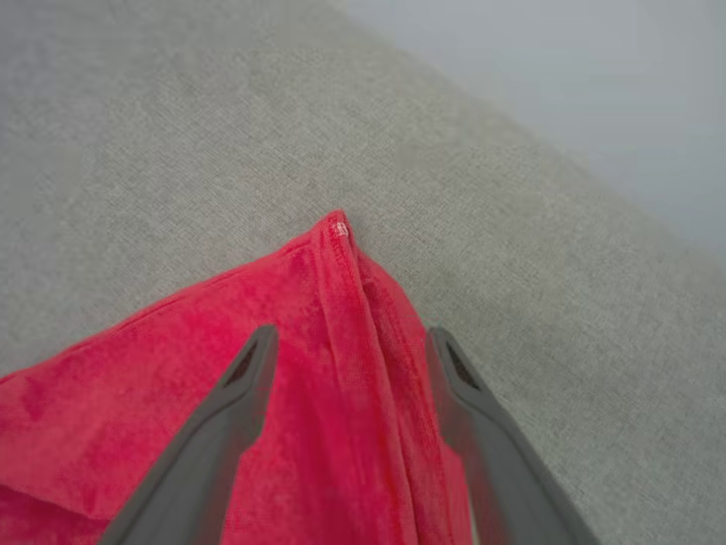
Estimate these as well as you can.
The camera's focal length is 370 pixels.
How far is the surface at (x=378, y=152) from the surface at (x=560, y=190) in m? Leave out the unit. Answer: 0.117
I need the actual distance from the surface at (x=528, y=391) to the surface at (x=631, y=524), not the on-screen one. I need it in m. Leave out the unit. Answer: 0.081
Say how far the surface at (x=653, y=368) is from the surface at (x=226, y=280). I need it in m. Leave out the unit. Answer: 0.241
